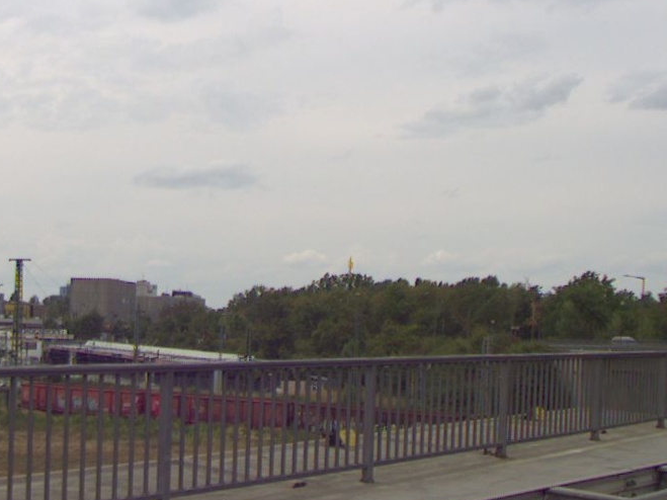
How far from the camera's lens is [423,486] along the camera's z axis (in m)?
8.19

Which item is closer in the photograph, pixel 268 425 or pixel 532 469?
pixel 268 425

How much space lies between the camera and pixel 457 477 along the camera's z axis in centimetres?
882

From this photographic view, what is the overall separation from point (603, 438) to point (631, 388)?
110 centimetres

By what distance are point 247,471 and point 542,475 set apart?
2637 millimetres

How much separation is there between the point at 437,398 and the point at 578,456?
204cm

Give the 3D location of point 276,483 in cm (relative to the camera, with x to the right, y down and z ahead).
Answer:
(-45, 177, 792)

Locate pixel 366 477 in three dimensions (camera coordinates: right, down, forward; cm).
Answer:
(26, 182, 847)

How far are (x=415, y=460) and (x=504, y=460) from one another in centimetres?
89

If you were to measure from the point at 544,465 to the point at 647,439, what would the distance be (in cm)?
295

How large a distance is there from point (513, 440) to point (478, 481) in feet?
6.16

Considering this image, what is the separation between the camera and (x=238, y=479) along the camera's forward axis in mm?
7806

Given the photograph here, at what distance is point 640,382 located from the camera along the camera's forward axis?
13.3 m

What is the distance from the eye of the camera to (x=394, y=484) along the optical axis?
812cm

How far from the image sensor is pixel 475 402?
9774mm

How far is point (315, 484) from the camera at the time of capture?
7.98 meters

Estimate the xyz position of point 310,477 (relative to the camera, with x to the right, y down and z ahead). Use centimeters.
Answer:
(-19, 179, 827)

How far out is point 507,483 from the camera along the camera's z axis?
8.78 meters

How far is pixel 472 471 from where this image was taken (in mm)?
9197
